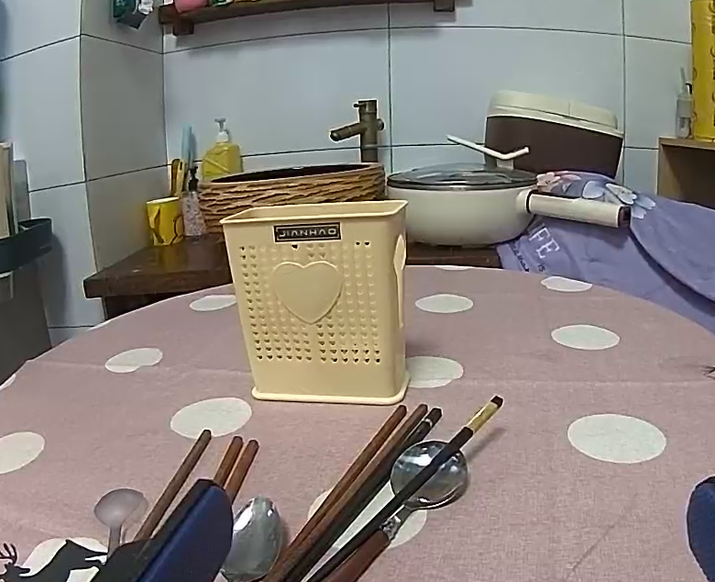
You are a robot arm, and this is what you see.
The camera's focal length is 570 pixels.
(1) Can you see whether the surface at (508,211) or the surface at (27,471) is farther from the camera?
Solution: The surface at (508,211) is further.
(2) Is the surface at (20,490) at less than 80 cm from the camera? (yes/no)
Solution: Yes
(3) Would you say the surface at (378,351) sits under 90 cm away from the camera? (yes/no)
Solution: Yes
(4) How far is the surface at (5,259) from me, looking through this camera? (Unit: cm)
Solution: I'd say 87.3 cm.
